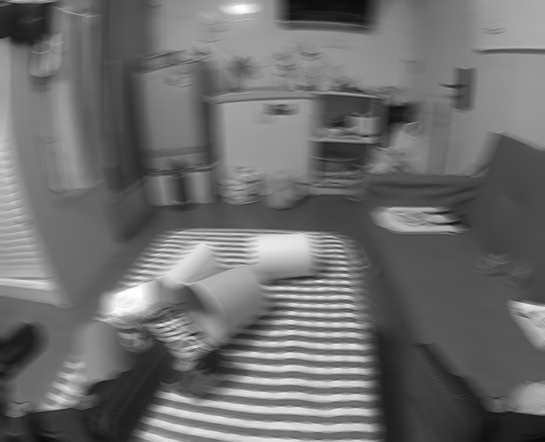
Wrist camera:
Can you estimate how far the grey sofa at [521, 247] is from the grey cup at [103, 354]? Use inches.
The actual distance between the grey cup at [103, 354] and the grey sofa at [521, 247] is close to 43.9 inches.
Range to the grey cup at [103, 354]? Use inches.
The range from the camera to the grey cup at [103, 354] is 9.3 inches.
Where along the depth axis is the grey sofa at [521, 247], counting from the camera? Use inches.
The z-distance from the camera to the grey sofa at [521, 247] is 26.5 inches.
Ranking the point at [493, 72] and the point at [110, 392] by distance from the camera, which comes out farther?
Comparing the point at [110, 392] and the point at [493, 72], the more distant object is the point at [493, 72].
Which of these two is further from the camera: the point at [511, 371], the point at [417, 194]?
Of the point at [511, 371] and the point at [417, 194], the camera is farther from the point at [417, 194].
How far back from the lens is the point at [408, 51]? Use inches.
The point at [408, 51] sits 75.3 inches from the camera.
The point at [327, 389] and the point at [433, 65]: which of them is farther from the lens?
From the camera's viewpoint, the farther of the point at [327, 389] and the point at [433, 65] is the point at [433, 65].
